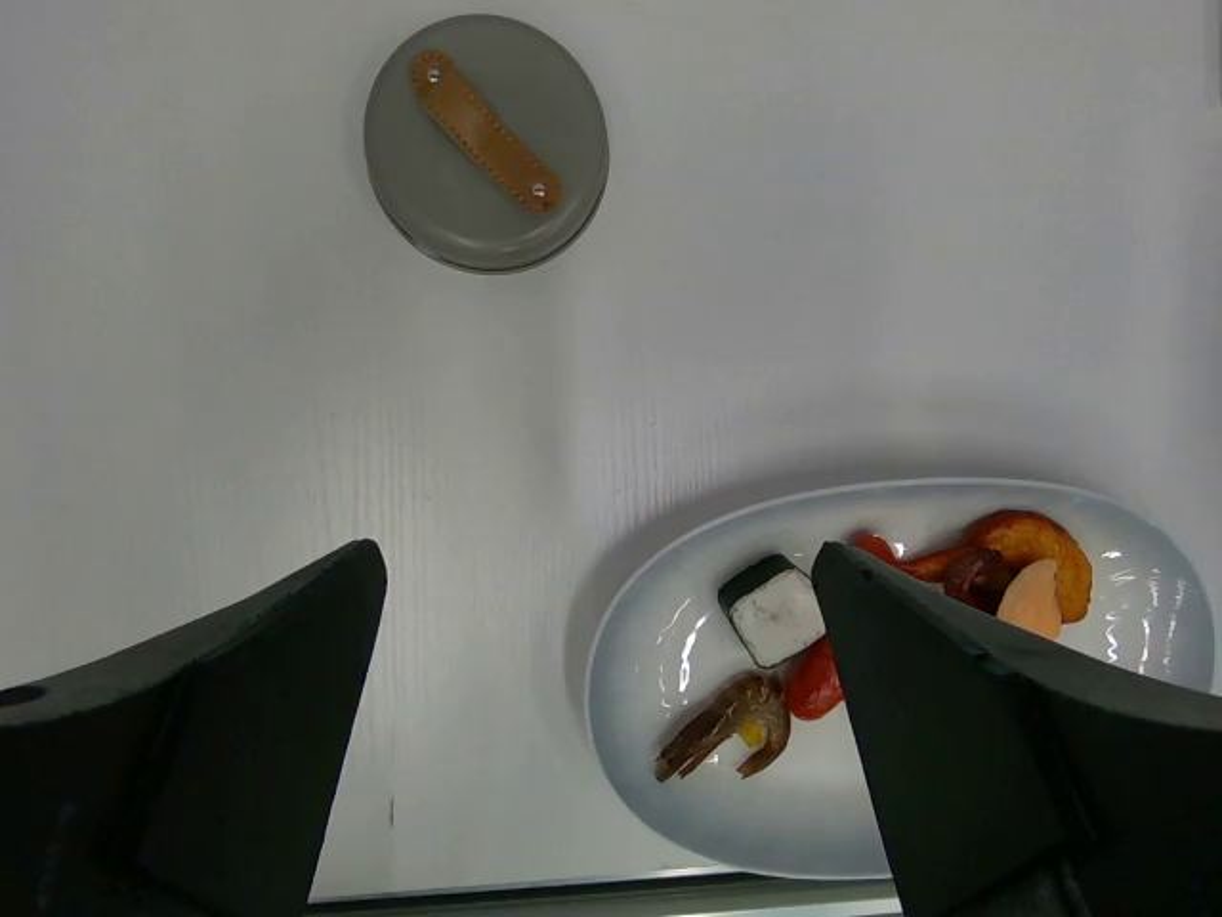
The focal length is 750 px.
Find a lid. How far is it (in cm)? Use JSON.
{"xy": [485, 125], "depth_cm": 31.2}
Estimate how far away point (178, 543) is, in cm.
33.8
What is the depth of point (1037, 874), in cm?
7.5
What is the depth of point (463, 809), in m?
0.365
